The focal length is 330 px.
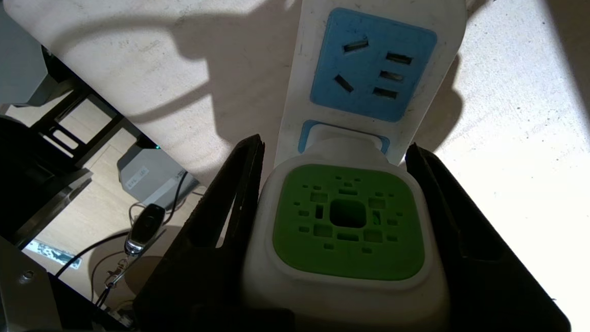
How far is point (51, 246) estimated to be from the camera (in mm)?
1566

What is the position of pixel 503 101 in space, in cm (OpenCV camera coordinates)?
(9.1, -2.8, 13.8)

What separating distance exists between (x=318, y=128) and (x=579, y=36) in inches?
4.19

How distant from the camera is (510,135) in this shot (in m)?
0.146

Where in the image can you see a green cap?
(349, 224)

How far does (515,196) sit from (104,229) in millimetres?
1576

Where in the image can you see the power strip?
(305, 56)

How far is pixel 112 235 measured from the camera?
1434mm

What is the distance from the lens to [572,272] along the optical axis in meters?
0.189

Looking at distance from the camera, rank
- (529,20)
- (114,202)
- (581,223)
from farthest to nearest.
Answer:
1. (114,202)
2. (581,223)
3. (529,20)

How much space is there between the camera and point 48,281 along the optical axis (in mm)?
291

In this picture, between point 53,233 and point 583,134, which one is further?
point 53,233

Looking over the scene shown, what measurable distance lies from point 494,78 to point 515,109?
0.063 ft

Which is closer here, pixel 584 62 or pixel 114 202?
pixel 584 62

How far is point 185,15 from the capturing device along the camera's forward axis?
0.143m

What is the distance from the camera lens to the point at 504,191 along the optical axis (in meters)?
0.163

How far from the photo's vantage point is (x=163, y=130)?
18.9 cm

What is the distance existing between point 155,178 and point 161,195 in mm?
59

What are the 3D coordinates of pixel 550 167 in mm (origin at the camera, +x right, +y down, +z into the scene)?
(124, 1, 152)
